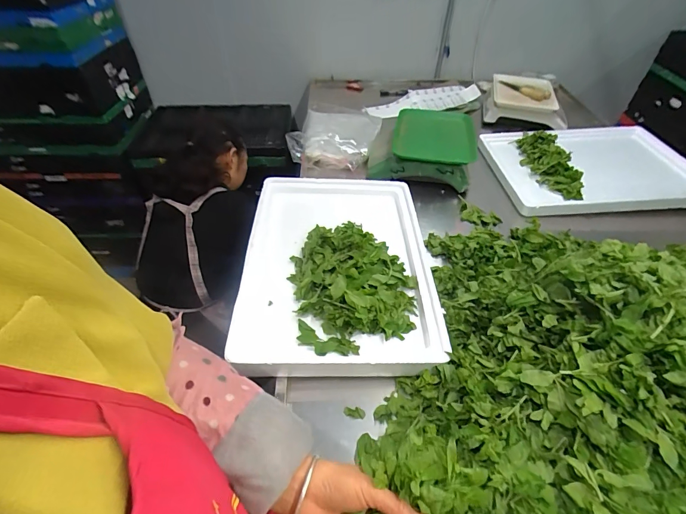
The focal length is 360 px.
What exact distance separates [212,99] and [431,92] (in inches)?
41.66

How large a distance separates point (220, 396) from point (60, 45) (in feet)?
3.865

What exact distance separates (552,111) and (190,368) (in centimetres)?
134.3

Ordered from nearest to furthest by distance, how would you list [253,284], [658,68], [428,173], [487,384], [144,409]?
[144,409], [487,384], [253,284], [428,173], [658,68]

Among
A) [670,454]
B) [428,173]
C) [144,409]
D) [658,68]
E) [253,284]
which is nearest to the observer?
[144,409]

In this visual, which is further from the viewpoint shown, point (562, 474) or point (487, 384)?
point (487, 384)

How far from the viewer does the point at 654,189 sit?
1.162 meters

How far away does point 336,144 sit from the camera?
103.8 cm

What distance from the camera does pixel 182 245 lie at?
42.31 inches

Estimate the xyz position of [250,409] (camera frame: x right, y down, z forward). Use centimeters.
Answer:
(-9.4, 15.6, 36.5)

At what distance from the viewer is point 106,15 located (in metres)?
1.123

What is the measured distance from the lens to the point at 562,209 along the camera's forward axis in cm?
91.5

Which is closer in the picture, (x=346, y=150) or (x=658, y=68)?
(x=346, y=150)

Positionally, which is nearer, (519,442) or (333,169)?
(519,442)

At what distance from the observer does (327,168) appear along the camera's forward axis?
1.026 metres

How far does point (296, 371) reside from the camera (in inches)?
22.54

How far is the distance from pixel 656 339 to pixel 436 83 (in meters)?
1.458

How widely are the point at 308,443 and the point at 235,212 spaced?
79.7cm

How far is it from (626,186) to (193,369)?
1.411m

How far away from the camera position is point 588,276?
1.564ft

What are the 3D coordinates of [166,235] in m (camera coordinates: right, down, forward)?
(-0.528, -0.065, 1.068)

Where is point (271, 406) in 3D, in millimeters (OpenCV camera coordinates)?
(-77, 161, 385)

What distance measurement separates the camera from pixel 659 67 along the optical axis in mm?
1547
